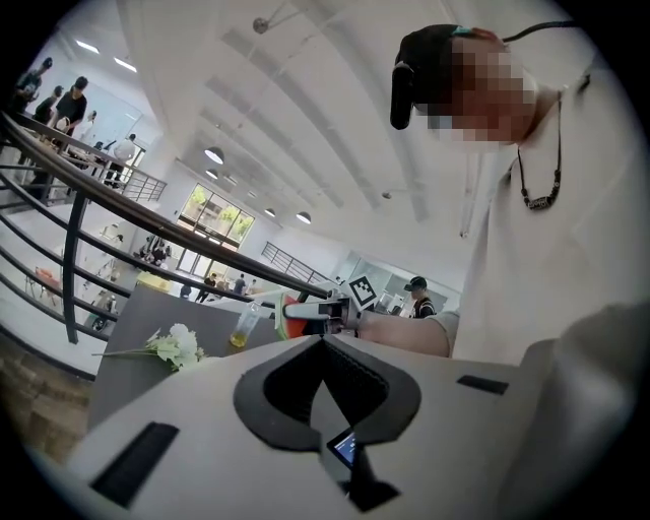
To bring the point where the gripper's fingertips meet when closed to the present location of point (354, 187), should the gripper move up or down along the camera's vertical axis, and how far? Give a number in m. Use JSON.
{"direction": "up", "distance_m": 2.059}

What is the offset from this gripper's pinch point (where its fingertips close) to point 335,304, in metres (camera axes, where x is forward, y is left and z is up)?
(0.172, -0.017, -0.031)

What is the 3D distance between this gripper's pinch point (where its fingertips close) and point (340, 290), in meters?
0.21

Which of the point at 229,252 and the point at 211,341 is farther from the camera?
the point at 229,252

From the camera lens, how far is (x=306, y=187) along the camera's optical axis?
4.95 meters

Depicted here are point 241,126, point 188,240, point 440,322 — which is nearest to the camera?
point 440,322

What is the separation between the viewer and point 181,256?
4.75 metres

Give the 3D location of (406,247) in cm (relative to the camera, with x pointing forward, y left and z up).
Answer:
(372.2, -220.4, 32.4)

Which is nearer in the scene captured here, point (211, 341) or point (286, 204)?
point (211, 341)

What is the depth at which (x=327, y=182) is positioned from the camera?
172.76 inches

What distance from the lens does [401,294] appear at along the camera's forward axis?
410.2 cm

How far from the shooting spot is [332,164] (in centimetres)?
354.5

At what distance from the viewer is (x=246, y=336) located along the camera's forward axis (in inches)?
19.83

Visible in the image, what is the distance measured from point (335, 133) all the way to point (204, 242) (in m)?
3.37

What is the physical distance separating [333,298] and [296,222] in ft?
21.68

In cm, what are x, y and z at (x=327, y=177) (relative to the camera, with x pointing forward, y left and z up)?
(417.1, -15.0, 241.0)

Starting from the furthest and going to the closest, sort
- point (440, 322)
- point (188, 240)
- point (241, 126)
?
1. point (241, 126)
2. point (188, 240)
3. point (440, 322)

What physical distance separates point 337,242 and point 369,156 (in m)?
2.93

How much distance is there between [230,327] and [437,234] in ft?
14.16

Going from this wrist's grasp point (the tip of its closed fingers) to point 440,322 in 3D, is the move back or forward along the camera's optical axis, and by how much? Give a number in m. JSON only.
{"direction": "forward", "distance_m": 0.186}

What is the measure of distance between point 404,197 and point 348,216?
7.268ft

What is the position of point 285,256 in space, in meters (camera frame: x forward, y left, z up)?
(6.423, 1.549, 0.137)

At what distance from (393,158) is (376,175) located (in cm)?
73.7

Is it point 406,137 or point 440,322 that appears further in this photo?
point 406,137

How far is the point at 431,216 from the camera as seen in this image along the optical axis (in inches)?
127.83

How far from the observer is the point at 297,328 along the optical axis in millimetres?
265

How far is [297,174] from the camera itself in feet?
14.58
